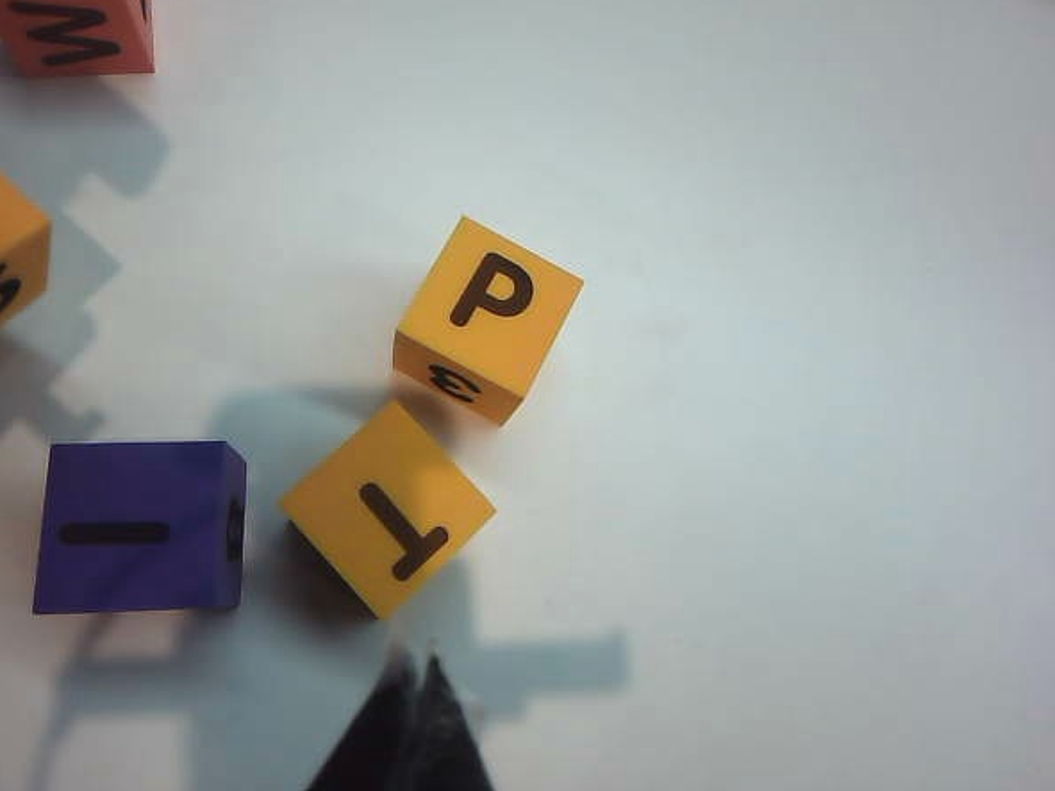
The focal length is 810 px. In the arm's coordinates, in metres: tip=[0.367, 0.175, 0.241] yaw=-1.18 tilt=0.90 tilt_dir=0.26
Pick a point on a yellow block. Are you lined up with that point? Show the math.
Yellow block: at (386, 509)
Where the gripper would land if lowered vertically: (383, 652)
Offset right in the image: about -0.003 m
Offset up in the image: about 0.042 m
Image right, in the arm's axes = (cos(yaw), sin(yaw)) = (cos(-1.18), sin(-1.18)) = (0.381, -0.925)
Image up, in the arm's axes = (-sin(yaw), cos(yaw)) = (0.925, 0.381)
Move = offset right * image right + offset up * image up = -0.003 * (0.381, -0.925) + 0.042 * (0.925, 0.381) = (0.038, 0.019) m
Target = tip + move = (0.367, 0.175) + (0.038, 0.019) = (0.405, 0.194) m
Distance to move = sqrt(0.038^2 + 0.019^2) = 0.042 m
Lined up (within 0.02 m)? 0.042 >= 0.02, so no
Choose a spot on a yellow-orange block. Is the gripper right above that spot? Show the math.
Yellow-orange block: at (477, 331)
Where the gripper would land if lowered vertically: (383, 652)
Offset right in the image: about 0.025 m
Offset up in the image: about 0.104 m
Image right, in the arm's axes = (cos(yaw), sin(yaw)) = (cos(-1.18), sin(-1.18)) = (0.381, -0.925)
Image up, in the arm's axes = (-sin(yaw), cos(yaw)) = (0.925, 0.381)
Move = offset right * image right + offset up * image up = 0.025 * (0.381, -0.925) + 0.104 * (0.925, 0.381) = (0.106, 0.016) m
Target = tip + move = (0.367, 0.175) + (0.106, 0.016) = (0.473, 0.191) m
Distance to move = sqrt(0.106^2 + 0.016^2) = 0.107 m
Lined up (within 0.02 m)? 0.107 >= 0.02, so no
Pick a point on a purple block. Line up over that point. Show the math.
Purple block: at (145, 518)
Where the gripper would land if lowered vertically: (383, 652)
Offset right in the image: about -0.074 m
Offset up in the image: about 0.037 m
Image right, in the arm's axes = (cos(yaw), sin(yaw)) = (cos(-1.18), sin(-1.18)) = (0.381, -0.925)
Image up, in the arm's axes = (-sin(yaw), cos(yaw)) = (0.925, 0.381)
Move = offset right * image right + offset up * image up = -0.074 * (0.381, -0.925) + 0.037 * (0.925, 0.381) = (0.006, 0.083) m
Target = tip + move = (0.367, 0.175) + (0.006, 0.083) = (0.373, 0.258) m
Distance to move = sqrt(0.006^2 + 0.083^2) = 0.083 m
Lined up to begin with (within 0.02 m)? 0.083 >= 0.02, so no
